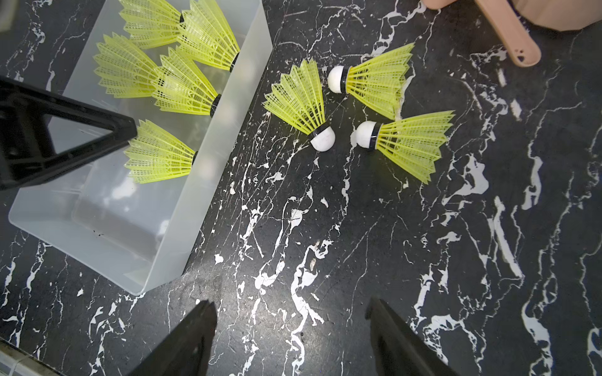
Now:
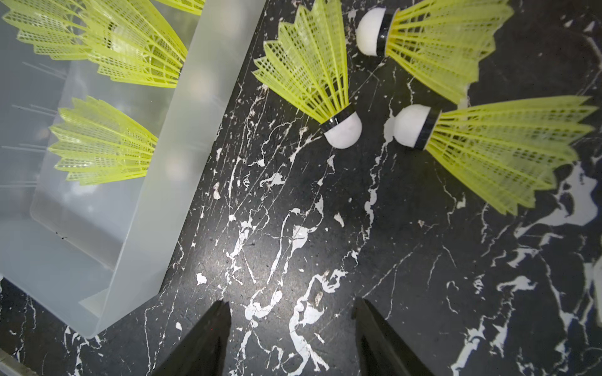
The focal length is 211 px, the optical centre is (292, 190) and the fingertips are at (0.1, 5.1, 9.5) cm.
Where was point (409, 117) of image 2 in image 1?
[363, 128]
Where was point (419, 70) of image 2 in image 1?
[366, 100]
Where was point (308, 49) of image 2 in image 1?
[299, 88]
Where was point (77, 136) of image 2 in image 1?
[142, 144]
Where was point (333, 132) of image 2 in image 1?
[316, 139]
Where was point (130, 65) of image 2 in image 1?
[179, 99]
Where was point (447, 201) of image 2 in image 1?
[396, 184]
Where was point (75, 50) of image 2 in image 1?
[134, 91]
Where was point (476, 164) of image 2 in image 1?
[403, 152]
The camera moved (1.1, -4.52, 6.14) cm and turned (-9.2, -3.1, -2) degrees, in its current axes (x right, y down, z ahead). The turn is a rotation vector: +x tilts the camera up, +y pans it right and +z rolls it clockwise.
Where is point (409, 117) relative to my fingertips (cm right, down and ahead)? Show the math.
Match in image 1: (363, 128)
Lens distortion: small, but non-square pixels can throw off triangulation
Depth ≈ 13.7 cm
Right of the camera ≈ 7.6 cm
Down from the camera ≈ -4.5 cm
Offset = (right, down, depth) − fingertips = (7.6, -4.5, 13.7) − (0.1, 5.1, 9.5) = (7.5, -9.6, 4.2) cm
If I closed now, would that point be between the fingertips? no
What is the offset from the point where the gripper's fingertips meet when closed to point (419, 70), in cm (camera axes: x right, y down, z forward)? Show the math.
Match in image 1: (366, 100)
Lens distortion: small
With the camera's turn undone = (366, 100) rotated by (9.2, 3.1, 2) degrees = (390, 57)
Parallax in x = 390 − 419 = -29 px
Pixels from centre = 390 − 292 = 98 px
Depth = (focal length × move right − pixels from centre × move ahead) / parallax = (211 × 1.1 − 98 × 6.14) / (-29) = (232.1 − 601.72) / (-29) = -369.62 / (-29) = 12.7 cm
Right of the camera ≈ 7.7 cm
Down from the camera ≈ -6.7 cm
Offset = (right, down, depth) − fingertips = (7.7, -6.7, 12.7) − (0.1, 5.1, 9.5) = (7.6, -11.8, 3.2) cm
If I closed now, would that point be between the fingertips? no
